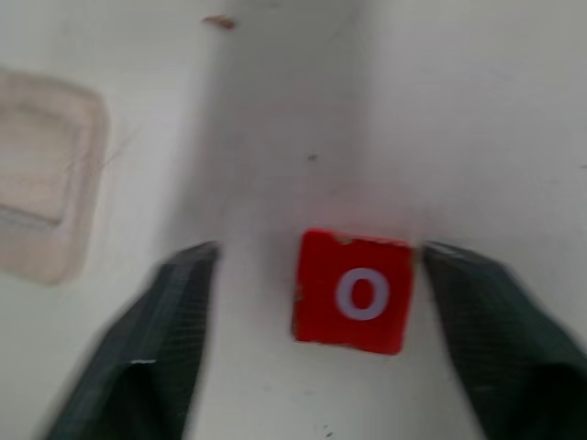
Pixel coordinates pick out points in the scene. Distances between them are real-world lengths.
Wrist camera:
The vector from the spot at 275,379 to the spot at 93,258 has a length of 0.069 meters.
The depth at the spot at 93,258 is 0.116 meters.
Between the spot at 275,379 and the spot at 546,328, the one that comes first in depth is the spot at 546,328.
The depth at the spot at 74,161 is 0.111 meters.
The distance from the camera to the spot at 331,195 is 0.103 meters.
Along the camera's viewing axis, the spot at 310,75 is 0.101 meters out.
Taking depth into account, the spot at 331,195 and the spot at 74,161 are 0.080 meters apart.
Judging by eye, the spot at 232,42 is 0.103 meters from the camera.
